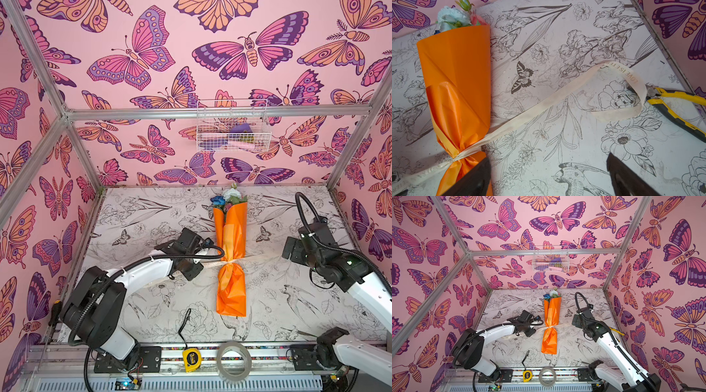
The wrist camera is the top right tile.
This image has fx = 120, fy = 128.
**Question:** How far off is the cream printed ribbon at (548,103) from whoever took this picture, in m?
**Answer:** It's 0.305 metres away.

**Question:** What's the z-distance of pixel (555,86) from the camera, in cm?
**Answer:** 31.3 centimetres, roughly.

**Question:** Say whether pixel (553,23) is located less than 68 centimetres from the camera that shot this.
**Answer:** yep

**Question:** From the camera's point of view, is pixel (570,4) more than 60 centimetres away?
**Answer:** nope

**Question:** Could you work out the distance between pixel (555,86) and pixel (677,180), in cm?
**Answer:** Roughly 30.6 centimetres.

